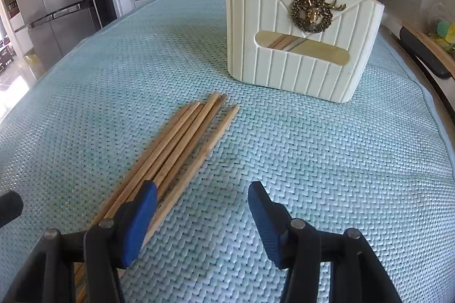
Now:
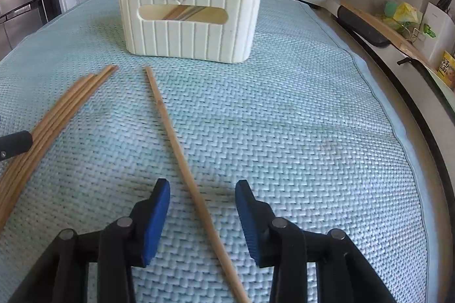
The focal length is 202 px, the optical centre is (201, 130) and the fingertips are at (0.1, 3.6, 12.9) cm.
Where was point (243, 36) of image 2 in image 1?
[356, 78]
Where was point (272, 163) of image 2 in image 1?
[382, 214]
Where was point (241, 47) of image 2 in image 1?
[351, 89]
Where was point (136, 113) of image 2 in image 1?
[267, 162]
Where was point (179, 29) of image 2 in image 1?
[299, 64]
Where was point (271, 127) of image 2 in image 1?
[380, 179]
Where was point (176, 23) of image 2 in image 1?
[297, 56]
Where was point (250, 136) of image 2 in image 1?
[367, 188]
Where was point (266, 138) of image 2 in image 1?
[377, 190]
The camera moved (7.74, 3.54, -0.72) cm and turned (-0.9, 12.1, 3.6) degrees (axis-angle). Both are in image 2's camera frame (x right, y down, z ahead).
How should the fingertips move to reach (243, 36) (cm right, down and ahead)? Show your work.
Same point in image 1: (356, 78)
Lens distortion: too large to triangulate
Depth ~ 19.8 cm
Right of the camera ~ 4.5 cm
Down from the camera ~ -10.2 cm
Offset = (right, down, depth) - fingertips = (4.5, -10.2, 19.8) - (0.1, 3.6, 12.9) = (4.4, -13.8, 6.9) cm
Would the fingertips close on that exact spot? no
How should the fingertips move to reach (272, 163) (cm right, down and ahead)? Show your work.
Same point in image 1: (382, 214)
Lens distortion: too large to triangulate
Depth ~ 14.3 cm
Right of the camera ~ 5.3 cm
Down from the camera ~ 2.5 cm
Offset = (right, down, depth) - fingertips = (5.3, 2.5, 14.3) - (0.1, 3.6, 12.9) = (5.2, -1.1, 1.4) cm
Would the fingertips close on that exact spot? no
